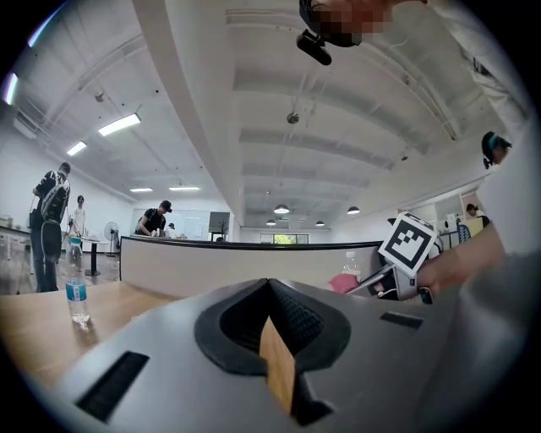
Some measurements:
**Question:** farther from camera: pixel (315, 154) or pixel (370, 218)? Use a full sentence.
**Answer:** As for pixel (315, 154) and pixel (370, 218), the farther away is pixel (370, 218).

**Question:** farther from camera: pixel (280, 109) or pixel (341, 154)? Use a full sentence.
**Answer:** As for pixel (280, 109) and pixel (341, 154), the farther away is pixel (341, 154).

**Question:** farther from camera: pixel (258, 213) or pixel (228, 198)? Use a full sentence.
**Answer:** As for pixel (258, 213) and pixel (228, 198), the farther away is pixel (258, 213).

